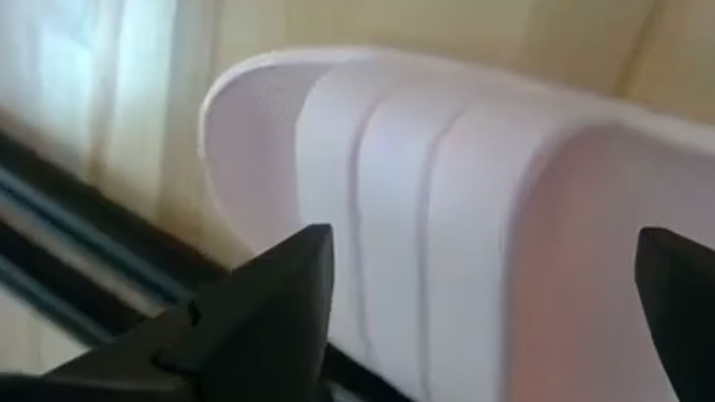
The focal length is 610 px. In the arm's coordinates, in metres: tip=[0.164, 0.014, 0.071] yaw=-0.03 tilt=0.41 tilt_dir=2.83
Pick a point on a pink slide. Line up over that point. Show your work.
Pink slide: pixel (487, 178)
Where the gripper would land: (517, 215)
Error right in the picture ~ -0.007 m
Error up in the picture ~ 0.006 m
Picture right, in the arm's axes = (cos(yaw), sin(yaw)) = (cos(-0.03), sin(-0.03)) = (1.000, -0.030)
Picture up, in the arm's axes = (-sin(yaw), cos(yaw)) = (0.030, 1.000)
Move = error right * picture right + error up * picture up = -0.007 * (1.000, -0.030) + 0.006 * (0.030, 1.000) = (-0.007, 0.006) m
Goal = tip + move = (0.164, 0.014) + (-0.007, 0.006) = (0.157, 0.020) m
Length of the move = sqrt((-0.007)**2 + 0.006**2) = 0.009 m
Lined up before moving (within 0.02 m)? 0.009 < 0.02, so yes
